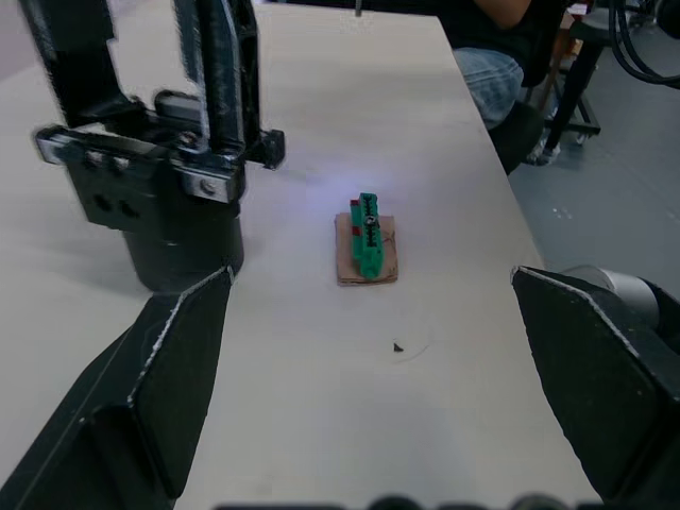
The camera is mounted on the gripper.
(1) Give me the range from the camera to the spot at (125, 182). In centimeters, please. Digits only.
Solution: 13.4
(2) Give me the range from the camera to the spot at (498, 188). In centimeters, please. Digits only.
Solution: 26.8
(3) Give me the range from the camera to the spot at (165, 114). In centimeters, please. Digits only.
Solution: 16.5
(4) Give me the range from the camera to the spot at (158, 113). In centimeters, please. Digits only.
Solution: 16.6
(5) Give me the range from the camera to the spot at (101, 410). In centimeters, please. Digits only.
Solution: 5.6
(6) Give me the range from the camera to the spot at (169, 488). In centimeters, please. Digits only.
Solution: 6.7
